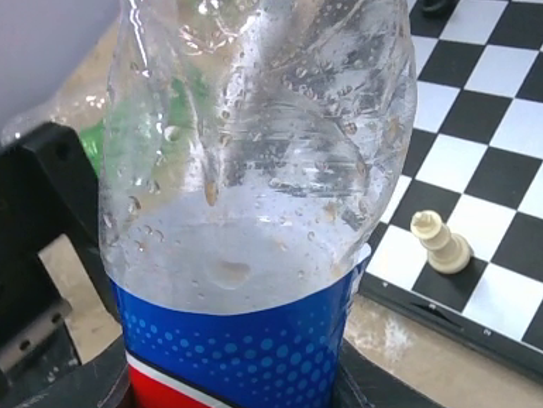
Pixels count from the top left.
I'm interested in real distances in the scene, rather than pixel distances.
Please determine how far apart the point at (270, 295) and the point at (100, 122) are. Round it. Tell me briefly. Close to 22 inches.
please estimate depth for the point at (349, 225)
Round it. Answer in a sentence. I'd estimate 4 inches.
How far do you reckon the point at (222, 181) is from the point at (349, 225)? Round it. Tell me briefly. Roughly 1 inch in a straight line.
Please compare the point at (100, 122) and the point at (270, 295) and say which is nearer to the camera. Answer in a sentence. It's the point at (270, 295).
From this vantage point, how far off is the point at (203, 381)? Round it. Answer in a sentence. The depth is 3 inches.
